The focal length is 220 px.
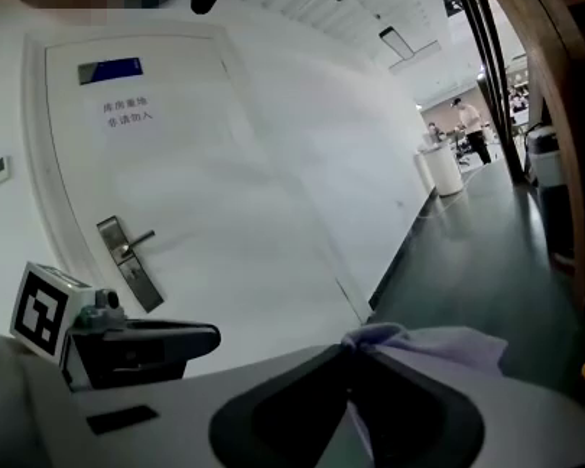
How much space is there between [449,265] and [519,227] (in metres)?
0.644

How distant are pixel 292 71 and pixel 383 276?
5.608 feet

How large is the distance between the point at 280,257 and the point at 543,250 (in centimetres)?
152.2

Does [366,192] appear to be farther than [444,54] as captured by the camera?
No

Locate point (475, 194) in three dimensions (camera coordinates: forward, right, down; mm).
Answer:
(2035, 2193, -520)

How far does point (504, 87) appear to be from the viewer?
881 mm

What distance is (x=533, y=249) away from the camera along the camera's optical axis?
2.636ft

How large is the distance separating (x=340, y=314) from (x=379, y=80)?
129.61 inches

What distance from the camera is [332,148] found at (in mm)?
1533

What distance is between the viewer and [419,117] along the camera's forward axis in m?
3.848

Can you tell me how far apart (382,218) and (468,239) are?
753 mm

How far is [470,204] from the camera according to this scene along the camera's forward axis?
1.908 meters

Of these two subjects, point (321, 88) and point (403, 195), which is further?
point (403, 195)

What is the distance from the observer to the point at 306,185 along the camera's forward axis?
4.209ft

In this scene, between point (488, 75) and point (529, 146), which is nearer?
point (529, 146)

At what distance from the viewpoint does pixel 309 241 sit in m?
1.193

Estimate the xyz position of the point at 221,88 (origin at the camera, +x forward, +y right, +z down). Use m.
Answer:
(1.054, -0.401, -0.743)

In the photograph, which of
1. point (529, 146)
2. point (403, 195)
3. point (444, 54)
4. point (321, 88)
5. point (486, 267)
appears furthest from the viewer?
point (444, 54)

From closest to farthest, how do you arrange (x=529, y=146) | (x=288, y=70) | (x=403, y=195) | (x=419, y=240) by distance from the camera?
(x=529, y=146)
(x=288, y=70)
(x=419, y=240)
(x=403, y=195)

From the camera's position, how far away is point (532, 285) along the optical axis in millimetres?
647

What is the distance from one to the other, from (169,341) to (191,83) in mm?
1190

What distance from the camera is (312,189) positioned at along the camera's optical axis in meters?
1.300

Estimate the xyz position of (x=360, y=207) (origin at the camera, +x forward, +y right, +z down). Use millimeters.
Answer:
(1575, 501, -205)
